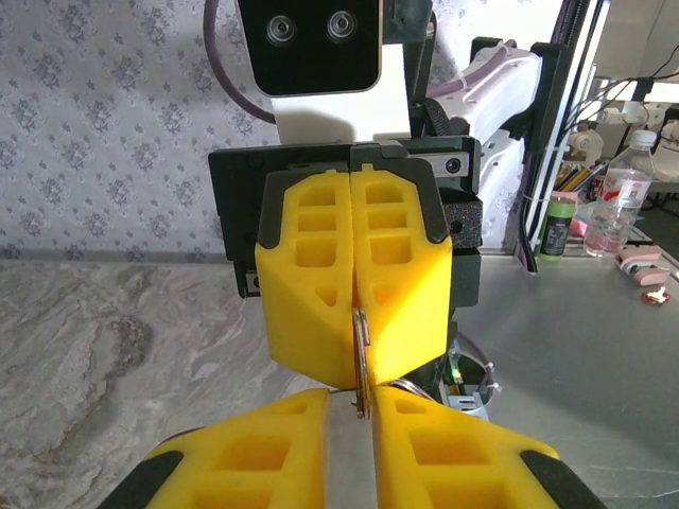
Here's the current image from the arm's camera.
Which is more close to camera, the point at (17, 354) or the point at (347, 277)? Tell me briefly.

Should be the point at (347, 277).

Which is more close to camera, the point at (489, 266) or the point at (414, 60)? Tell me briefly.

Should be the point at (414, 60).

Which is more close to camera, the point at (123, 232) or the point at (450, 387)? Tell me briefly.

Should be the point at (450, 387).

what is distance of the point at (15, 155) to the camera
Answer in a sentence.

It's 0.686m away.

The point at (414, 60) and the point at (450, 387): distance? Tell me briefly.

0.407m

